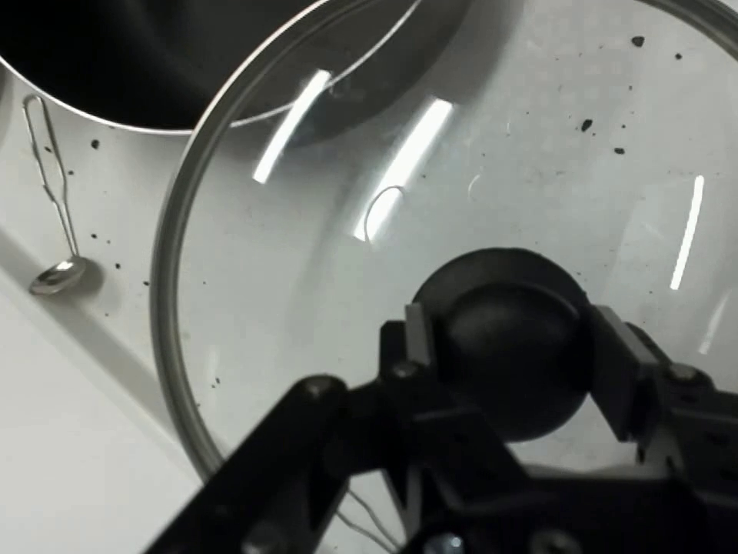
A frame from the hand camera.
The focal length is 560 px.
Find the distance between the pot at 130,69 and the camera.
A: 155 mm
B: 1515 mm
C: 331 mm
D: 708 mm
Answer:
C
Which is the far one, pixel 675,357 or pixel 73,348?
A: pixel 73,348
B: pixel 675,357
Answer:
A
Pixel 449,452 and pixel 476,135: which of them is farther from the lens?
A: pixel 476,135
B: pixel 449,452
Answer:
A
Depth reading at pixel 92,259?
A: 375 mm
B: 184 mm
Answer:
A
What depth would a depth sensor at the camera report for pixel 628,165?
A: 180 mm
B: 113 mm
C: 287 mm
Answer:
C
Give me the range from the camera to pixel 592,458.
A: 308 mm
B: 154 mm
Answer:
A
